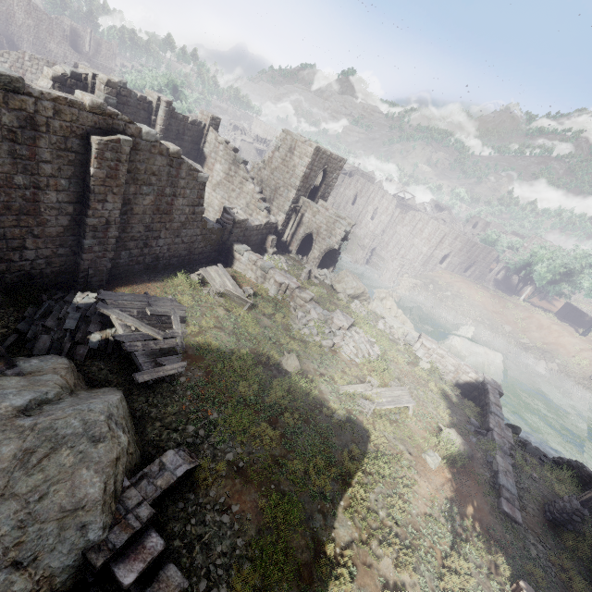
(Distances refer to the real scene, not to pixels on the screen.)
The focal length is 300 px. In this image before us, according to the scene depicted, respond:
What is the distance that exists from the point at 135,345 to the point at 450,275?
50.3m

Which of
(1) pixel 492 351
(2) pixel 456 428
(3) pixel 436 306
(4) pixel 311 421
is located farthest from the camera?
(3) pixel 436 306

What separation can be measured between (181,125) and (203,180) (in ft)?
37.0

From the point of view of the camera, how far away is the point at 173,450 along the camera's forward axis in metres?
8.00

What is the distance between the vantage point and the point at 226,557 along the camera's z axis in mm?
7062

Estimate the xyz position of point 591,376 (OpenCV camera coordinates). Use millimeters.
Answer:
(34602, 9368, 34656)

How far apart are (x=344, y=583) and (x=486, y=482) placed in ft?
27.0

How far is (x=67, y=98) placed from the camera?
9359 millimetres

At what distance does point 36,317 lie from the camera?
416 inches

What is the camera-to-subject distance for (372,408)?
12.9 meters

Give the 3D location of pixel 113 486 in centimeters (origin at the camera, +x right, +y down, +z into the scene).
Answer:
(-399, 415, 646)

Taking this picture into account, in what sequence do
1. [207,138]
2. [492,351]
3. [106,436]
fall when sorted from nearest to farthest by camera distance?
[106,436] → [207,138] → [492,351]

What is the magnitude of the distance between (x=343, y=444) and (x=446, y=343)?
25.1m

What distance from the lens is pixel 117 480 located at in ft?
21.8

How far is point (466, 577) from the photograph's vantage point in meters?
8.59

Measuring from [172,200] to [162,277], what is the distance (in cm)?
424

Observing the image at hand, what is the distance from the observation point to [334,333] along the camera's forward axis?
58.3 ft

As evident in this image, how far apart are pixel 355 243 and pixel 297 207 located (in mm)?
32474

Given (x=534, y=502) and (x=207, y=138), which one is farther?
(x=207, y=138)

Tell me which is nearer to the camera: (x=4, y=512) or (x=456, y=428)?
(x=4, y=512)

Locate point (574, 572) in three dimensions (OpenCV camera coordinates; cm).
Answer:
(930, 921, 988)

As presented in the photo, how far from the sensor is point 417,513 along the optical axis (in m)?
9.91

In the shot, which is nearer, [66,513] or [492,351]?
[66,513]
